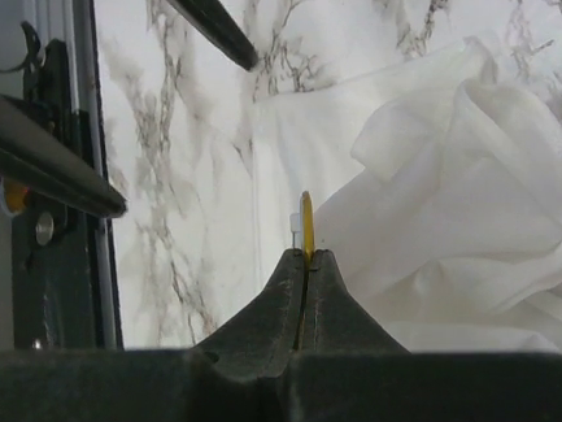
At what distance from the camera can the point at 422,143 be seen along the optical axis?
200mm

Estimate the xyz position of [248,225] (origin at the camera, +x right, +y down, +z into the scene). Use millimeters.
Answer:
(-19, 8, 315)

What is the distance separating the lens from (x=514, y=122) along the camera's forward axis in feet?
0.645

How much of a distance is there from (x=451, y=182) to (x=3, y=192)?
507 millimetres

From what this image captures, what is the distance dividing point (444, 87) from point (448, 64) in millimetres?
13

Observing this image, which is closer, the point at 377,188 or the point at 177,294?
the point at 377,188

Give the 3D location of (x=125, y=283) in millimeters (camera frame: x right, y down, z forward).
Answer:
(-115, 54, 395)

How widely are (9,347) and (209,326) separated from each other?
27.4 centimetres

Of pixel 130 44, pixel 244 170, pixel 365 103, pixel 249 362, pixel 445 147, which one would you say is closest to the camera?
pixel 249 362

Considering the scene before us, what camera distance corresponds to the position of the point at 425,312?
183mm

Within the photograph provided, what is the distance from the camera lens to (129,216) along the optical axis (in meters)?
0.403

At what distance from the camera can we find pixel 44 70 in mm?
517

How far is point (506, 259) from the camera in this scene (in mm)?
179

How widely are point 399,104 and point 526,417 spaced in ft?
0.704

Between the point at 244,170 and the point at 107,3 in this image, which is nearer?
the point at 244,170

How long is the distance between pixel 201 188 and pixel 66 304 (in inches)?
7.14

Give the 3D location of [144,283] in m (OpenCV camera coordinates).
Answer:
(-0.097, 0.052, 0.379)

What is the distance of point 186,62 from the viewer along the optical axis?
1.246ft

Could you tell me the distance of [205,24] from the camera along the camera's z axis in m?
0.117

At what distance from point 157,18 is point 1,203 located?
27.7 cm

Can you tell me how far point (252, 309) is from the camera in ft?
0.331

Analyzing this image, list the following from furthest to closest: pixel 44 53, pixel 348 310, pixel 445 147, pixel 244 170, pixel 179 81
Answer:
1. pixel 44 53
2. pixel 179 81
3. pixel 244 170
4. pixel 445 147
5. pixel 348 310

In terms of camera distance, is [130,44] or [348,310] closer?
[348,310]
